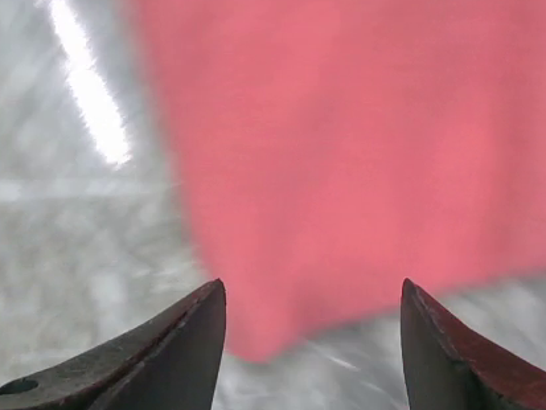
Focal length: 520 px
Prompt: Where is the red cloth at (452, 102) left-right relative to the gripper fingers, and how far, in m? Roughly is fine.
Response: The lateral offset of the red cloth at (452, 102) from the gripper fingertips is 0.06 meters to the right.

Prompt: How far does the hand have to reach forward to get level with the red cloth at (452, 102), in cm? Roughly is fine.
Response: In the pointing direction, the distance still to close between the jaws and the red cloth at (452, 102) is 11 centimeters.

